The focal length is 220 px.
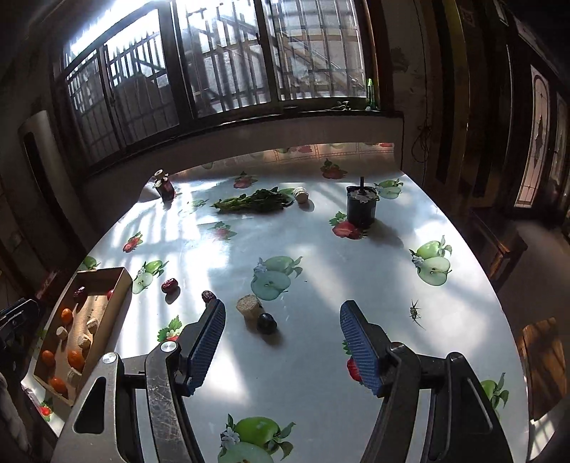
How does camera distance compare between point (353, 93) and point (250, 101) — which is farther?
point (250, 101)

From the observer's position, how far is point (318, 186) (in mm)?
549

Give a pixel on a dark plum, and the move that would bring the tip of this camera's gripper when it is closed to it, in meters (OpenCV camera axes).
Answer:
(266, 323), offset (-0.020, 0.059, 0.127)

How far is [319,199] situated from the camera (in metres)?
0.495

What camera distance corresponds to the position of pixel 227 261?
379mm

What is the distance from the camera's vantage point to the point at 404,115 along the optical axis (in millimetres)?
1001

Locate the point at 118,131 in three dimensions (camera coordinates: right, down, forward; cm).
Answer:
(-130.6, -91.3, 120.4)

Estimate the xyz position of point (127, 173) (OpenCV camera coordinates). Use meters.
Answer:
(-1.209, -0.562, 1.327)

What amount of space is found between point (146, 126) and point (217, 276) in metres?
1.700

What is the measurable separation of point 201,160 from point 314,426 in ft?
4.759

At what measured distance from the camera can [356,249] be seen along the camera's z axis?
1.171 feet

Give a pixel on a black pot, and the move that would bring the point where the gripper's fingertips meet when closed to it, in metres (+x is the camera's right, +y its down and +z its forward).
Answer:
(361, 208), offset (0.144, -0.104, 0.249)

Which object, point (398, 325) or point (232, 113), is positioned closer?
point (398, 325)

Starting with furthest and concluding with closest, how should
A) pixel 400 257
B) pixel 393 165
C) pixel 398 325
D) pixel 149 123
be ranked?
1. pixel 149 123
2. pixel 393 165
3. pixel 400 257
4. pixel 398 325

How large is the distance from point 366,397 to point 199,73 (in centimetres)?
166.3

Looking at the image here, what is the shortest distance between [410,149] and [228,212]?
49.70 inches

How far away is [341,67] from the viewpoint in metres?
0.972

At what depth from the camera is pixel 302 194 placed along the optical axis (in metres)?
0.475

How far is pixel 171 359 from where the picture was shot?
65 millimetres
